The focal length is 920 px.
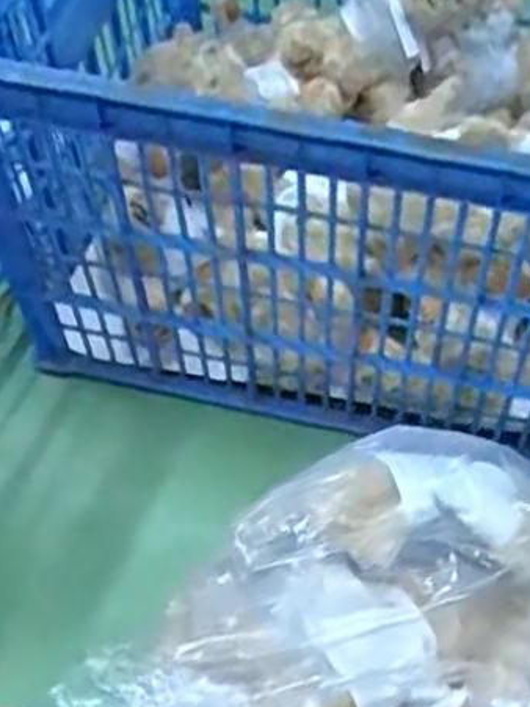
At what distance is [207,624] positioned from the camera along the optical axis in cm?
61.9

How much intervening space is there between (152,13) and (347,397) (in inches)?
23.69

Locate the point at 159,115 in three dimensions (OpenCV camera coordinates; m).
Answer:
(-0.091, -0.205, 0.873)

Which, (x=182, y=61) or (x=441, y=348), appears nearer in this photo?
(x=441, y=348)

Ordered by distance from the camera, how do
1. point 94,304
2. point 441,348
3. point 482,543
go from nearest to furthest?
point 482,543
point 441,348
point 94,304

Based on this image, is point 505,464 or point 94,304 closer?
point 505,464

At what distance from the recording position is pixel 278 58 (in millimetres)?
1219

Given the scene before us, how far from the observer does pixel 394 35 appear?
1169mm

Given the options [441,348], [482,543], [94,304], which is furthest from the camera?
[94,304]

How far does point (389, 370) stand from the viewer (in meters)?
1.044

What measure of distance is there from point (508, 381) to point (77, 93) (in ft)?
1.681

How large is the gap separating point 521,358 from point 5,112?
0.554 meters

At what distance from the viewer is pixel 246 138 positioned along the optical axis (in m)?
0.857

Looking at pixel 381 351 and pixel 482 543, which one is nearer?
pixel 482 543

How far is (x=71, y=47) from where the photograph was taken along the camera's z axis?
1207 mm

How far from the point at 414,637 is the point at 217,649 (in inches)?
5.61

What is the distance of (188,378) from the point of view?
115.7cm

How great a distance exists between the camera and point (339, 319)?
40.86 inches

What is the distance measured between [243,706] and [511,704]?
0.200 metres

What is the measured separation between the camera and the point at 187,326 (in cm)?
110.0

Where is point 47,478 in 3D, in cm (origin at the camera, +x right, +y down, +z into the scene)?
(-25.8, 15.4, 111.4)

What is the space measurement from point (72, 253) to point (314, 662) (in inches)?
25.67

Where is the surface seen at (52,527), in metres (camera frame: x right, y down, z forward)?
(-0.245, 0.205, 1.072)
